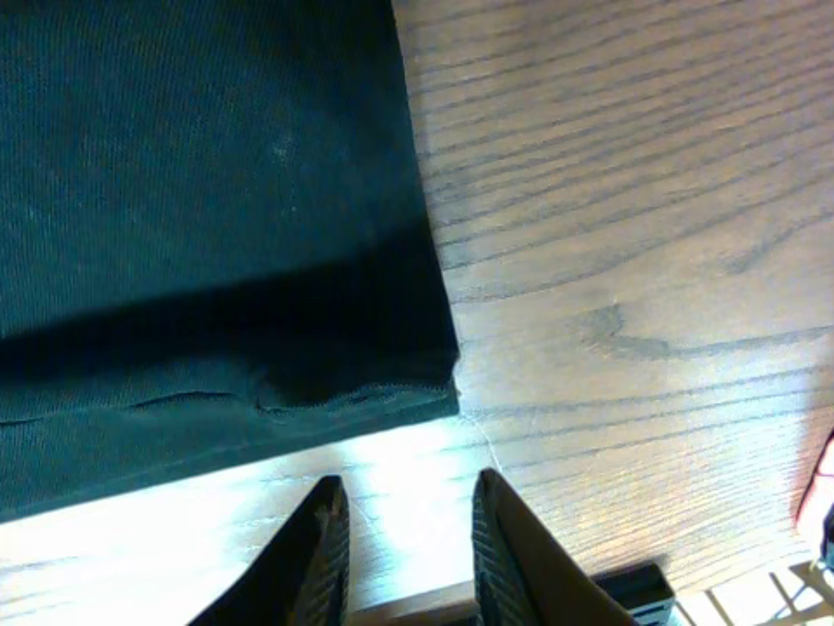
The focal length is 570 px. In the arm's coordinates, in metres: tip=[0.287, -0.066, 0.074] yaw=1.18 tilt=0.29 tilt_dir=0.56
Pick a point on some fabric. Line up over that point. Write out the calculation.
Fabric: pixel (155, 312)
Going straight down, the gripper lands at: (339, 271)
Gap right in the image ≈ -0.052 m
Gap up in the image ≈ -0.007 m
Image right, in the arm's axes = (cos(yaw), sin(yaw)) = (cos(1.18), sin(1.18)) = (0.381, 0.925)
Image up, in the arm's axes = (-sin(yaw), cos(yaw)) = (-0.925, 0.381)
Move = gap right * image right + gap up * image up = -0.052 * (0.381, 0.925) + (-0.007) * (-0.925, 0.381) = (-0.013, -0.051) m
Goal = tip + move = (0.287, -0.066) + (-0.013, -0.051) = (0.274, -0.117) m
Length of the move = sqrt((-0.013)^2 + (-0.051)^2) = 0.053 m
Already lined up (within 0.02 m)? 0.053 >= 0.02, so no
